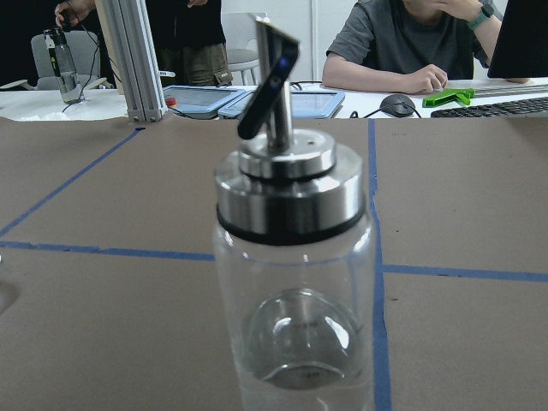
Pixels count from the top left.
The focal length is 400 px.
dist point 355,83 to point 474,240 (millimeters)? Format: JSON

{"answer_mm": 892}

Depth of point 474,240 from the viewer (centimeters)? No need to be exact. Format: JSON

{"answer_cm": 36}

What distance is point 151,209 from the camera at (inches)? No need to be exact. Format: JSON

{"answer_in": 16}

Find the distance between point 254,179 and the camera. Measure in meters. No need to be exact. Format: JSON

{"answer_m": 0.14}

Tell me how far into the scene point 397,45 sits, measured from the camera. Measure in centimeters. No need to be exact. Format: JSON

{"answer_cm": 127}

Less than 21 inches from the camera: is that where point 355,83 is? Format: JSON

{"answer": false}

